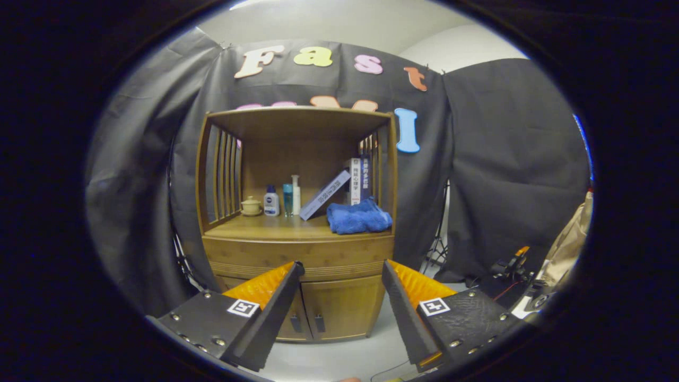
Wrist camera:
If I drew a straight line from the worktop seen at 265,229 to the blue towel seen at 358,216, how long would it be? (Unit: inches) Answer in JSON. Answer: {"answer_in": 11.2}
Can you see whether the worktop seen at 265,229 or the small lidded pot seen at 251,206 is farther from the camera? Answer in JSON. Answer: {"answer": "small lidded pot"}
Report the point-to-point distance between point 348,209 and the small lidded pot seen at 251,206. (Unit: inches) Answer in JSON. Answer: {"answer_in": 15.7}
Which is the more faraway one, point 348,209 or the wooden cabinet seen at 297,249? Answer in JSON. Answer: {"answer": "point 348,209"}
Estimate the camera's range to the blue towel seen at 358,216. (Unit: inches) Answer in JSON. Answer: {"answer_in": 18.3}
